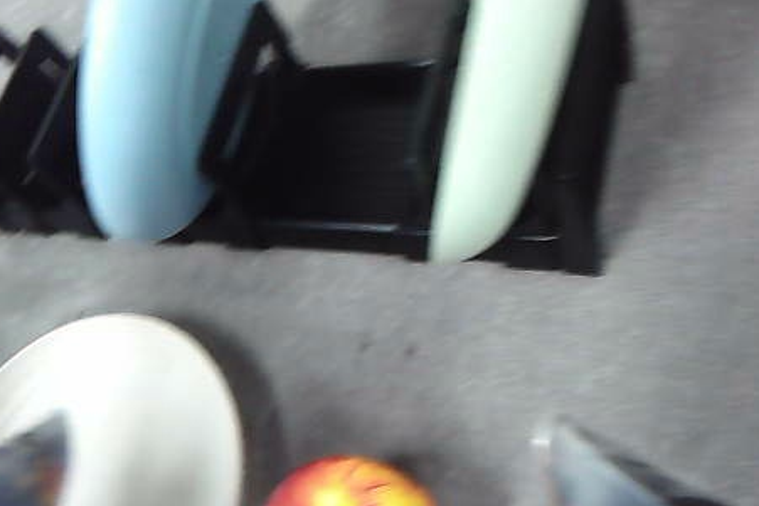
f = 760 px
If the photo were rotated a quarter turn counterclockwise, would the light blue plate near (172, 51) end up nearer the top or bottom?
Bottom.
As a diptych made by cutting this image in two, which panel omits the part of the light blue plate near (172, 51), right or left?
Right.
